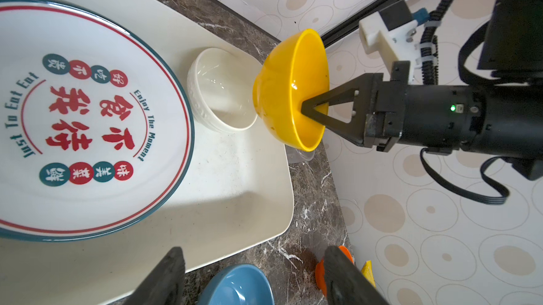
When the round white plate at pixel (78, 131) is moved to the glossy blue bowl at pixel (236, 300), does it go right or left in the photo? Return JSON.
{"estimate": "right"}
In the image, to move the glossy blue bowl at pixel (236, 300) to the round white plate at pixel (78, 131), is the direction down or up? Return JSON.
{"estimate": "up"}
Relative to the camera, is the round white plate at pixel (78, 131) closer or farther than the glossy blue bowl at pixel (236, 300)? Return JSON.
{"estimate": "closer"}
